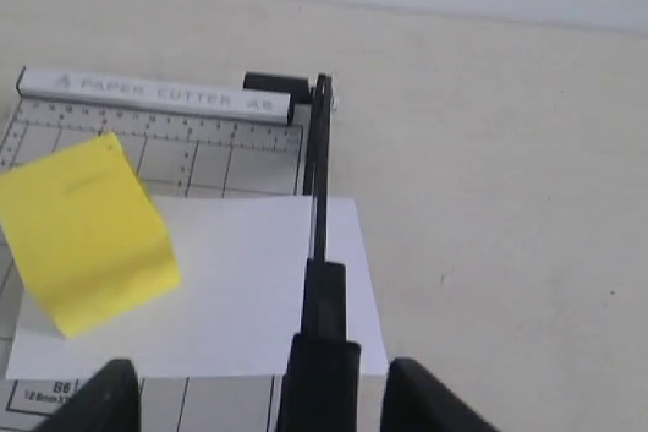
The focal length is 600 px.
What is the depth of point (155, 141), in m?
0.354
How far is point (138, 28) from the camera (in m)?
0.457
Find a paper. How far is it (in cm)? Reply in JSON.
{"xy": [87, 235], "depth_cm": 25.1}
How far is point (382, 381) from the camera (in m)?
0.321
